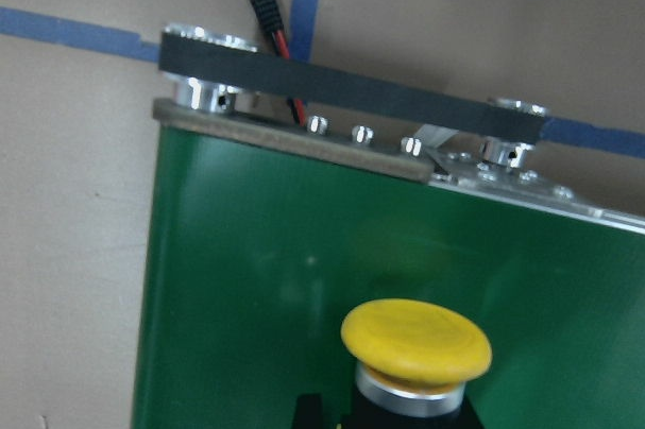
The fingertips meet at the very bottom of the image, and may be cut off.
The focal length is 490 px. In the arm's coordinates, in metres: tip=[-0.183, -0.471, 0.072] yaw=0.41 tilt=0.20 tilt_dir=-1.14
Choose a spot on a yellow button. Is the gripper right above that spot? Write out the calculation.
Yellow button: pixel (421, 346)
Spot straight below the gripper: (379, 408)
Error right in the picture ≈ 0.008 m
Error up in the picture ≈ 0.041 m
Picture right, in the arm's axes = (cos(yaw), sin(yaw)) = (cos(0.41), sin(0.41)) = (0.917, 0.399)
Picture up, in the arm's axes = (-sin(yaw), cos(yaw)) = (-0.399, 0.917)
Move = error right × picture right + error up × picture up = 0.008 × (0.917, 0.399) + 0.041 × (-0.399, 0.917) = (-0.009, 0.041) m
New position = tip + move = (-0.183, -0.471) + (-0.009, 0.041) = (-0.192, -0.430) m
Length of the move = √((-0.009)² + 0.041²) = 0.042 m
Lined up (within 0.02 m)? 0.042 ≥ 0.02, so no
